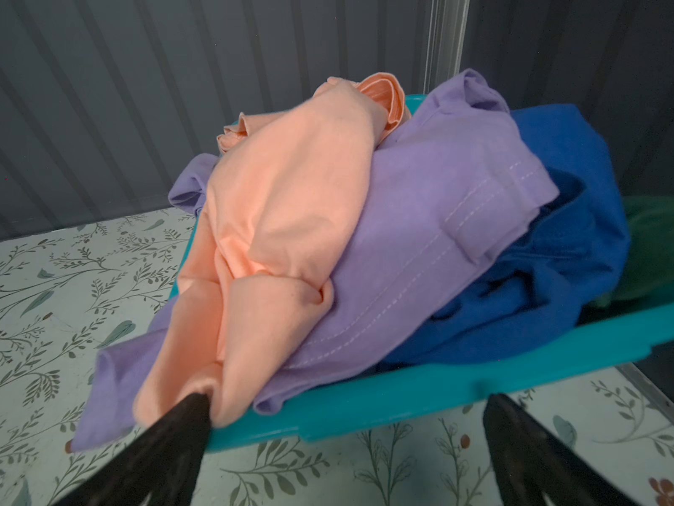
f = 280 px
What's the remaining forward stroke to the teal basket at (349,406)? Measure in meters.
Approx. 0.006 meters.
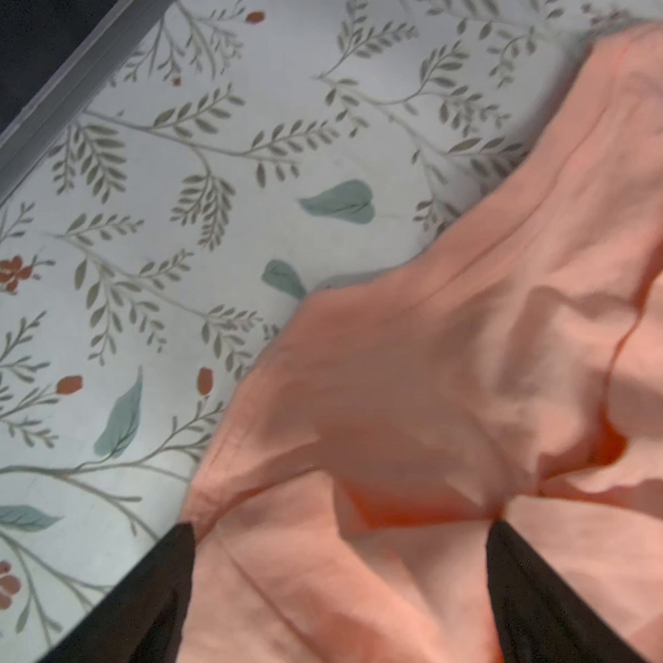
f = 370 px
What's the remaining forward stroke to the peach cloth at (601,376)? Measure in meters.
Approx. 0.061 meters.
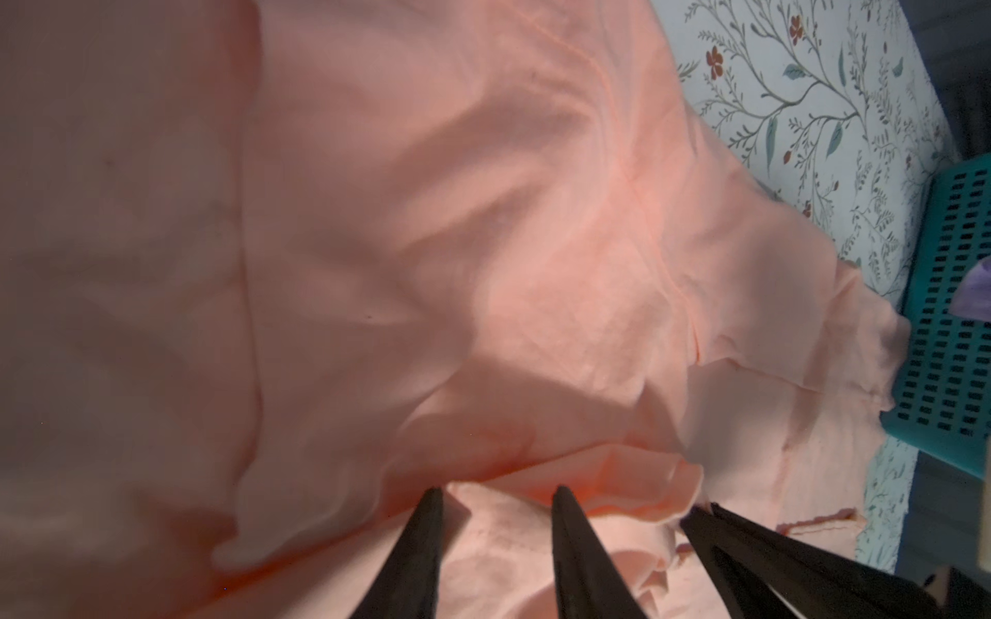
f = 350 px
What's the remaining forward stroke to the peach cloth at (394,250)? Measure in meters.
Approx. 0.036 meters.
